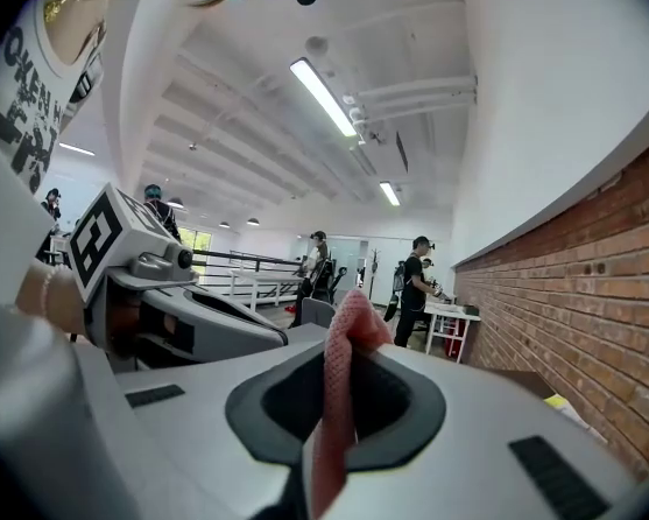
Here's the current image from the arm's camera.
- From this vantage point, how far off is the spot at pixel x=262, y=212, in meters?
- 5.560m, roughly.
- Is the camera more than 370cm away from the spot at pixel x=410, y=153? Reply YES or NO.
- NO
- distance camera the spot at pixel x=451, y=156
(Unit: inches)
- About 90.4in from the camera.
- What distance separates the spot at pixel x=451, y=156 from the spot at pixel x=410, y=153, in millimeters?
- roughly 744mm
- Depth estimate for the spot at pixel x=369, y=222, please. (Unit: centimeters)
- Depth: 527.2cm.
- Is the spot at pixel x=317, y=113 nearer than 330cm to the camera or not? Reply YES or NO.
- YES
